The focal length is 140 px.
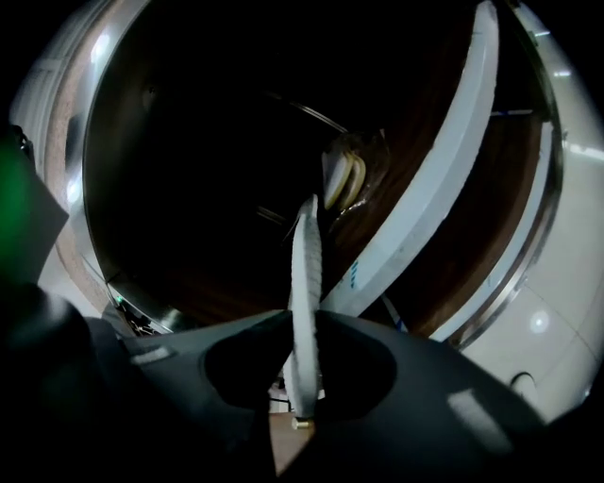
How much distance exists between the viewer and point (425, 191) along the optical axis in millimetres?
75

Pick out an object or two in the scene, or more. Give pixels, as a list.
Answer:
- thin white slipper (306, 250)

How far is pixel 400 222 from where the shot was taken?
87 mm

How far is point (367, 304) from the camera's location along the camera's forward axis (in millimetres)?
105

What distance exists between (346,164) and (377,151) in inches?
1.61

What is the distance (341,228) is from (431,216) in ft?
0.324

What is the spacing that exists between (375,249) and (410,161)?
8.2 centimetres

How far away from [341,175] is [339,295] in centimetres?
14.0

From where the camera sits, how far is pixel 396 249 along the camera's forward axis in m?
0.087

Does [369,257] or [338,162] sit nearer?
[369,257]

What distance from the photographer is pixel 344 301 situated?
110 millimetres

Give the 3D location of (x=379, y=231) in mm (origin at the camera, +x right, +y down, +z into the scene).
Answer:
(57, -7, 100)

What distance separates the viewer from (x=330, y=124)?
13.74 inches

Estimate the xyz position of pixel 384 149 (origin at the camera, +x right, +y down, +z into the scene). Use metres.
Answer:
(0.092, -0.104, 0.134)

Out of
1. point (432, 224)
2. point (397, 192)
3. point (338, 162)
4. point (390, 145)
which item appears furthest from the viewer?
point (338, 162)

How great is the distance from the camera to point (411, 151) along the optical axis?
9.6 cm

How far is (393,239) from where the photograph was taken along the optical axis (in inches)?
3.51

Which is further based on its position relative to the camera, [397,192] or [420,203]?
[397,192]
